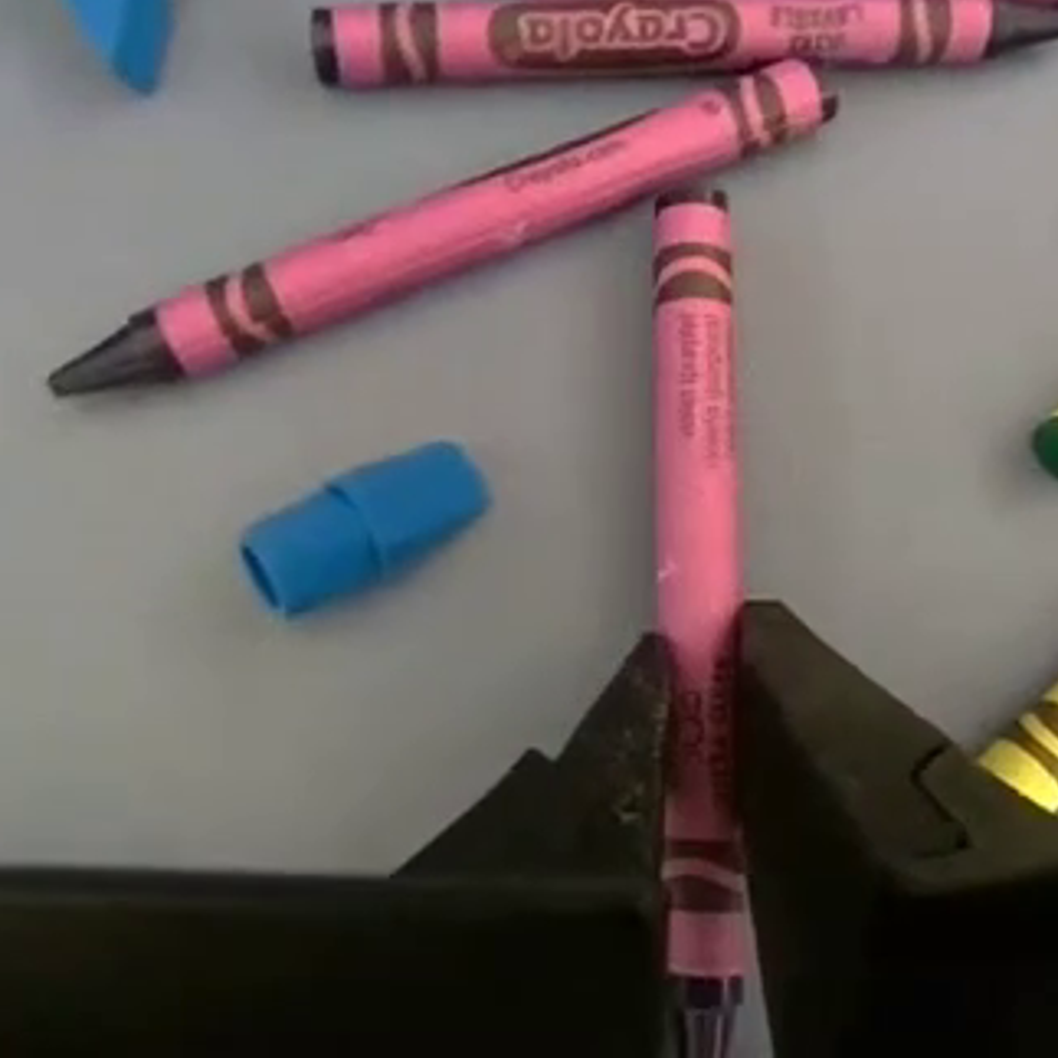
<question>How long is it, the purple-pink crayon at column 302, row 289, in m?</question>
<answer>0.089 metres</answer>
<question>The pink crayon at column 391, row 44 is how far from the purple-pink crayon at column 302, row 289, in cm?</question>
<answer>3.1 centimetres</answer>
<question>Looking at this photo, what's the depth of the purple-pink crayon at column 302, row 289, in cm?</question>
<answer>10.9 centimetres</answer>
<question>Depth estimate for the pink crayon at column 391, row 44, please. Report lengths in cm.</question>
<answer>11.7 centimetres</answer>
